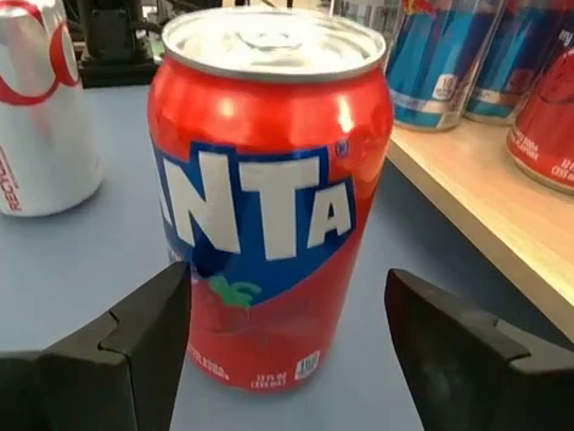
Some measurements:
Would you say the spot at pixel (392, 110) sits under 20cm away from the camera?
Yes
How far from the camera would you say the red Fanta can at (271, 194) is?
9.2cm
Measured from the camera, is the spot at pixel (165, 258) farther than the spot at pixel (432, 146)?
No
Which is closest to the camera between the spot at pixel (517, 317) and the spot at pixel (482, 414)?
The spot at pixel (482, 414)
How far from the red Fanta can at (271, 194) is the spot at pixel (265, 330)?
5.1cm
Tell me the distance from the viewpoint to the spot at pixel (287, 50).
9.2cm
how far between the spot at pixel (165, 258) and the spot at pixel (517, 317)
17.1cm
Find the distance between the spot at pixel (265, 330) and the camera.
12.3cm
